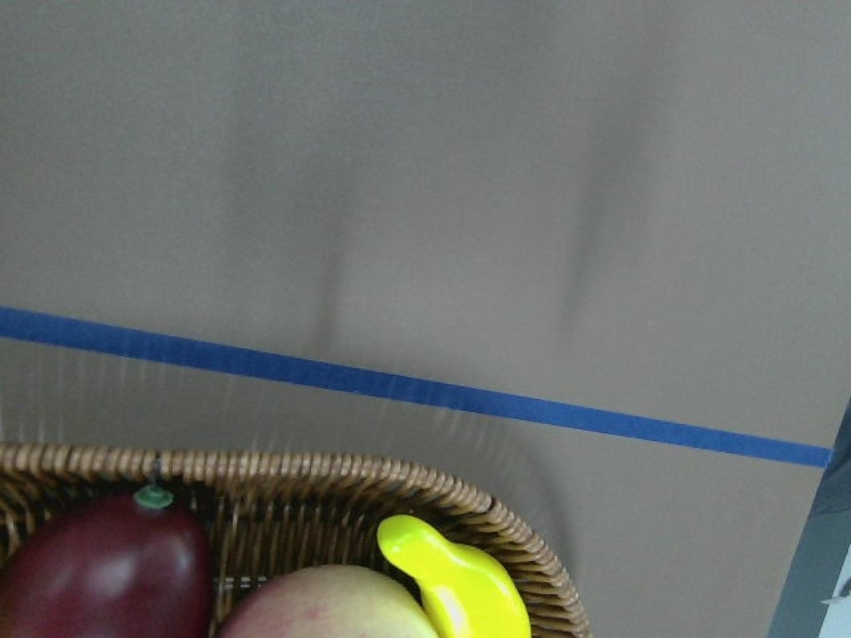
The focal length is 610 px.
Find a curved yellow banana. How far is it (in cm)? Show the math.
Location: (471, 598)
Edge pixels: (423, 601), (489, 556)
Span in the image = sqrt((489 - 423)**2 + (601 - 556)**2) = 80 px
Real span ~ 2.7 cm
Depth = focal length * real span / span in the image = 610 * 2.7 / 80 = 20.6 cm
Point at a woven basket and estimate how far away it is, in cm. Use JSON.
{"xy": [279, 512], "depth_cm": 22.1}
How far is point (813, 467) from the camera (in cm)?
29.8
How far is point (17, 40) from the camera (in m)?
0.185
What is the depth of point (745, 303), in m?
0.270
